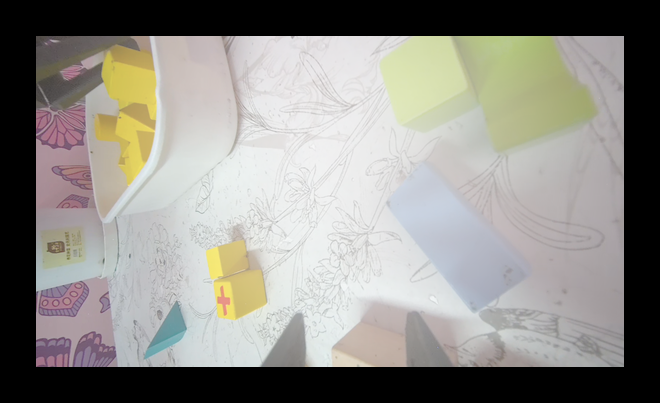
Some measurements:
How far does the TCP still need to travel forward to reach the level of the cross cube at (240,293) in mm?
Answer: 79
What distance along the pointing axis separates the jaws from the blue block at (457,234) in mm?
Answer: 26
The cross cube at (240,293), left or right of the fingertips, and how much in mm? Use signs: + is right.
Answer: -93
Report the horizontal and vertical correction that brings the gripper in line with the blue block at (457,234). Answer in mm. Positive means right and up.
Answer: (45, 22)
